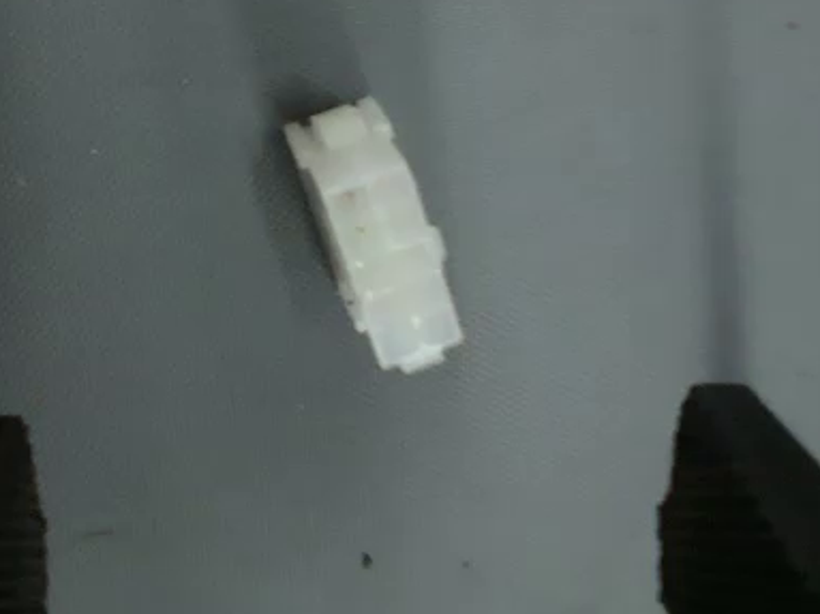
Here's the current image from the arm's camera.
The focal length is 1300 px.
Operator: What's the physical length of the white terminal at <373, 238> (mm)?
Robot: 30mm
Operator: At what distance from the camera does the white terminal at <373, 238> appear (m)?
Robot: 0.14m
